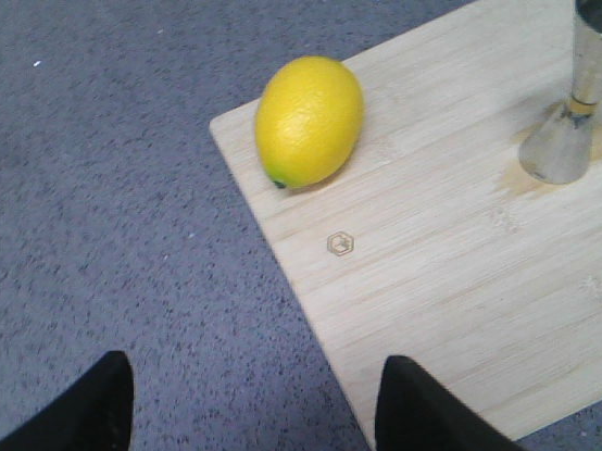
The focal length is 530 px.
Input: Does the lemon at pixel (309, 116) fit in 0.03 meters of space side to side? Write 1 for yes and 0 for no.
Output: 0
